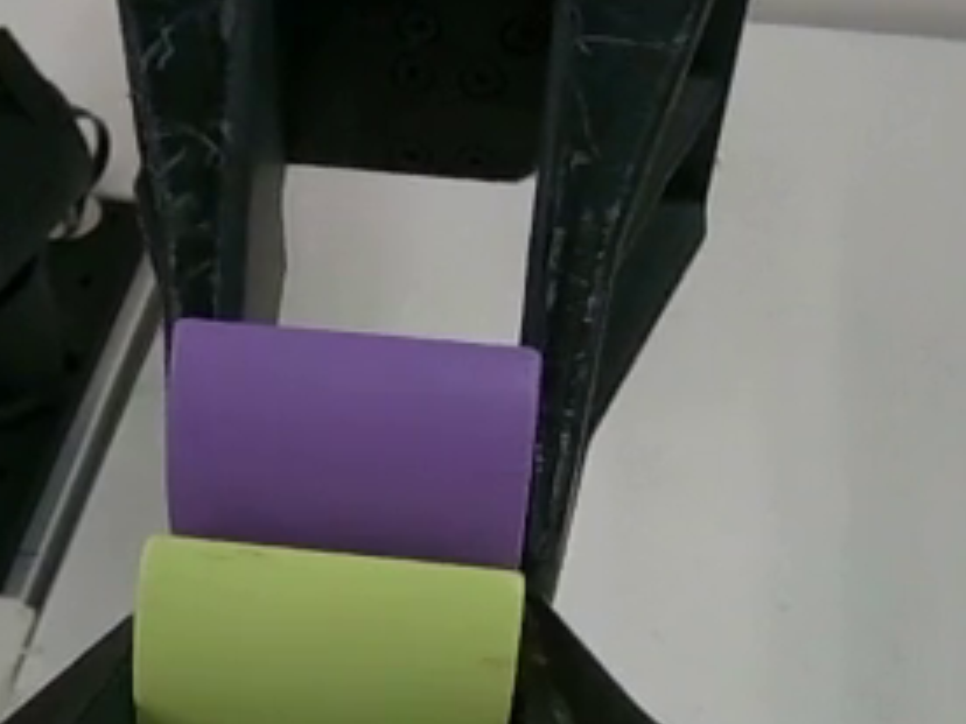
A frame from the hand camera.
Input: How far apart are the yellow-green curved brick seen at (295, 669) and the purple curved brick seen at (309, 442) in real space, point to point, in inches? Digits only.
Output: 0.8
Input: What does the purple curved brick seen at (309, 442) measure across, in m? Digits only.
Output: 0.019
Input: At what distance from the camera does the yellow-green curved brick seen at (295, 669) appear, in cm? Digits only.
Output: 11.7
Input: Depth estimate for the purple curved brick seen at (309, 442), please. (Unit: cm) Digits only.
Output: 12.1
